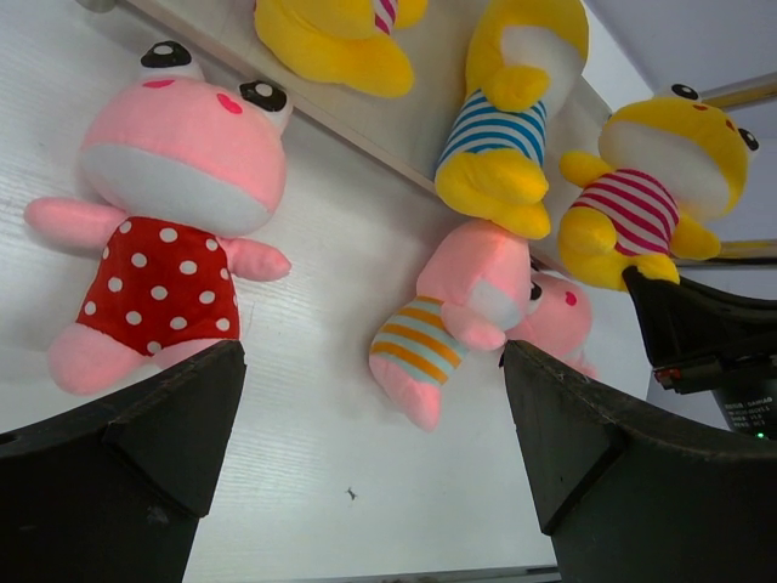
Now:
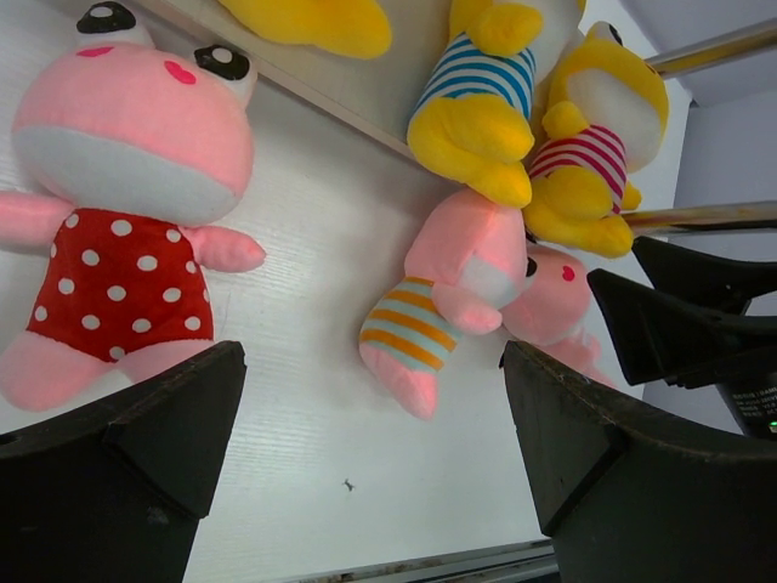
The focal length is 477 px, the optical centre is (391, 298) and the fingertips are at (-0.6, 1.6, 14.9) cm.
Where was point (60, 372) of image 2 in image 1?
[103, 361]
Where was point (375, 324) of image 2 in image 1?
[386, 337]
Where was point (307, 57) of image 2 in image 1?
[338, 94]
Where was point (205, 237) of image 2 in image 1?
[239, 248]
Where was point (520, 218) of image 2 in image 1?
[526, 248]
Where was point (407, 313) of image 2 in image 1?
[416, 329]
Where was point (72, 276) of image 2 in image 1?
[121, 275]
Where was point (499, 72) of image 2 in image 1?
[513, 126]
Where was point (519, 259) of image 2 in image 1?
[523, 285]
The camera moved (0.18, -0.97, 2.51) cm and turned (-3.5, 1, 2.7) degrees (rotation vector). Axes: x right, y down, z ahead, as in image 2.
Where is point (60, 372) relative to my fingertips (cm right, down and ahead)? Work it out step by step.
Same point in image 1: (103, 361)
Lens distortion: small
Corrected for the turn = (103, 361) rotated by (3.5, -1, -2.7) degrees = (96, 346)
Disparity in x = 96 - 60 = 36 px
Pixels from centre = 96 - 391 = -295 px
Depth = (focal length · move right - pixels from centre · move ahead) / disparity = (477 · 0.18 - (-295) · 2.51) / 36 = (85.86 - (-740.45)) / 36 = 826.31 / 36 = 23.0 cm
Right of the camera ≈ -16.2 cm
Down from the camera ≈ 3.6 cm
Offset = (right, down, depth) - fingertips = (-16.2, 3.6, 23.0) - (-0.6, 1.6, 14.9) = (-15.6, 2.0, 8.1) cm
Between the fingers? no
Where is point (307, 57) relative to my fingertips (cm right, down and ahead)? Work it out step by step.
Same point in image 1: (338, 94)
Lens distortion: small
Corrected for the turn = (338, 94) rotated by (3.5, -1, -2.7) degrees = (317, 61)
Disparity in x = 317 - 307 = 10 px
Pixels from centre = 317 - 391 = -74 px
Depth = (focal length · move right - pixels from centre · move ahead) / disparity = (477 · 0.18 - (-74) · 2.51) / 10 = (85.86 - (-185.74)) / 10 = 271.6 / 10 = 27.2 cm
Right of the camera ≈ -4.8 cm
Down from the camera ≈ -13.9 cm
Offset = (right, down, depth) - fingertips = (-4.8, -13.9, 27.2) - (-0.6, 1.6, 14.9) = (-4.2, -15.5, 12.3) cm
Between the fingers? no
